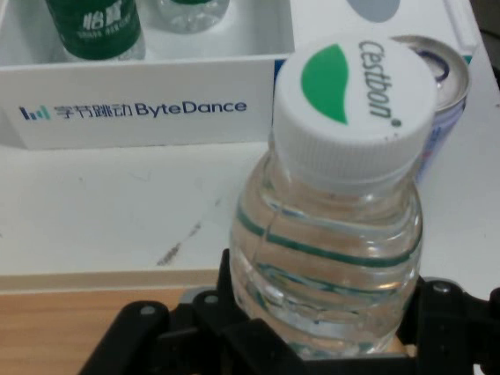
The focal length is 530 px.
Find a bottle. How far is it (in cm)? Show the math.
Pixel: (187, 17)
Edges: (162, 16), (223, 16)
Apparent size = 223 − 162 = 61 px
Actual size ≈ 5.0 cm
Depth = focal length × actual size ÷ apparent size = 530 × 5.0 ÷ 61 = 43.4 cm
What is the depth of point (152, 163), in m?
0.38
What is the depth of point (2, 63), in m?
0.35
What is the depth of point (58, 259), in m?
0.34
